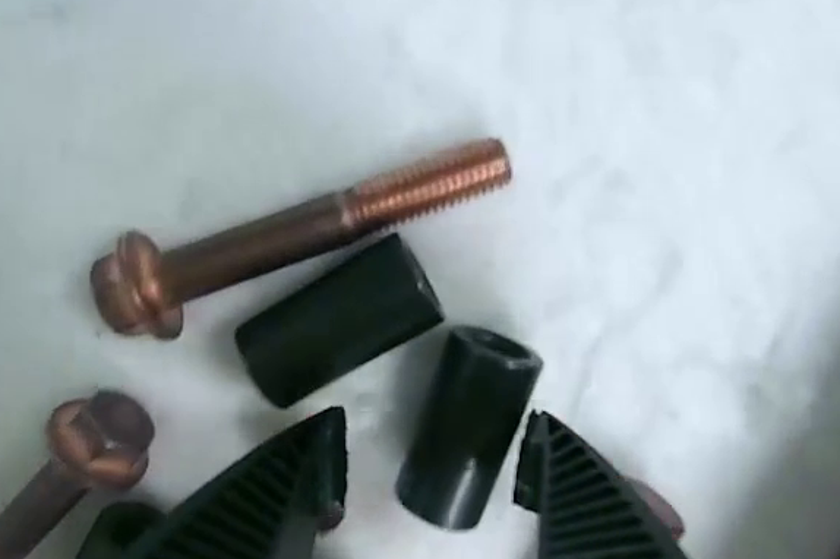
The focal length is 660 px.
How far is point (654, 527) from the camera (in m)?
0.092
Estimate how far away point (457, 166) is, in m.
0.111
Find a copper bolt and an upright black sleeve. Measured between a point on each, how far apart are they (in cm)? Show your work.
Copper bolt: at (299, 237), depth ≈ 11.4 cm
Upright black sleeve: at (467, 429), depth ≈ 11.7 cm
Gap in the image plane ≈ 4.5 cm
Depth gap = 11.7 - 11.4 = 0.3 cm
Total distance = √(gap in the image plane² + depth gap²) = √(4.5² + 0.3²) = 4.5 cm
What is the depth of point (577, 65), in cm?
11.4
